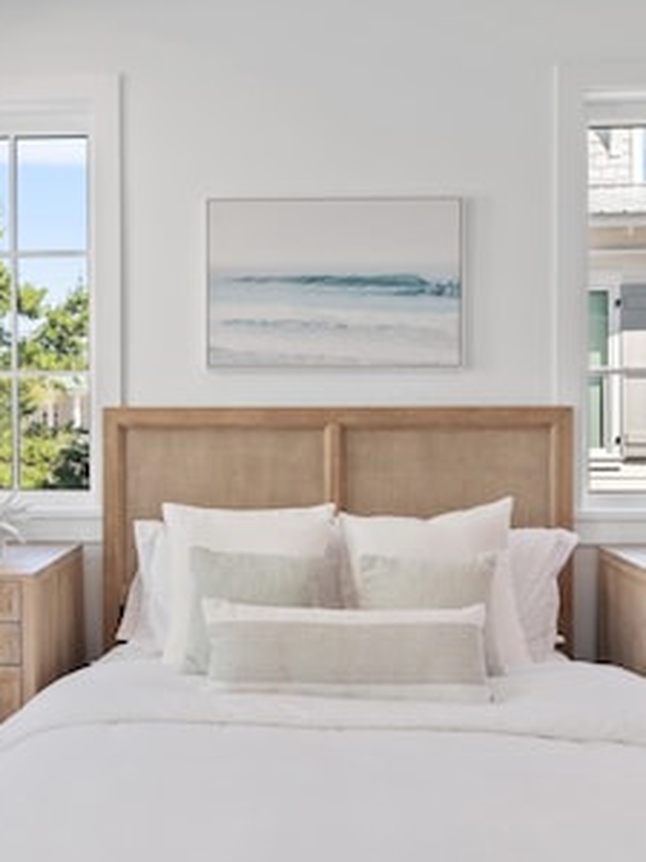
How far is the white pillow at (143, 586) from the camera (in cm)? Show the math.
Edge pixels: (157, 519), (137, 645)
Actual size ≈ 38.6 cm
Size in pixels = √((157 − 137)² + (645 − 519)²) = 128 px
Focal length ≈ 940 px
Distance from the camera = focal length × actual size ÷ size in pixels = 940 × 38.6 ÷ 128 = 283.5 cm
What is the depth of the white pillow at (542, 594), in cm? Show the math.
Edge pixels: (540, 527), (540, 661)
Actual size ≈ 39.4 cm
Size in pixels = 661 − 527 = 134 px
Distance from the camera = focal length × actual size ÷ size in pixels = 940 × 39.4 ÷ 134 = 276.4 cm
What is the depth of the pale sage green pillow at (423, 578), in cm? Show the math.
Edge pixels: (352, 582), (491, 582)
Actual size ≈ 35.6 cm
Size in pixels = 491 − 352 = 139 px
Distance from the camera = focal length × actual size ÷ size in pixels = 940 × 35.6 ÷ 139 = 240.7 cm
